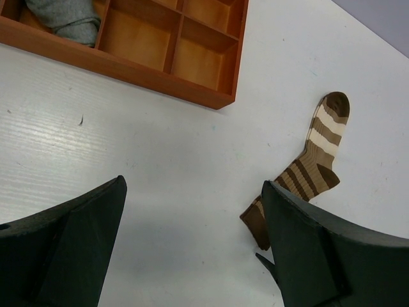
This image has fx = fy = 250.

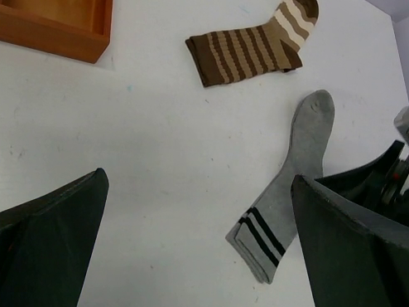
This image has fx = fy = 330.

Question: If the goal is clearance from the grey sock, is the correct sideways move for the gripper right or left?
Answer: Left

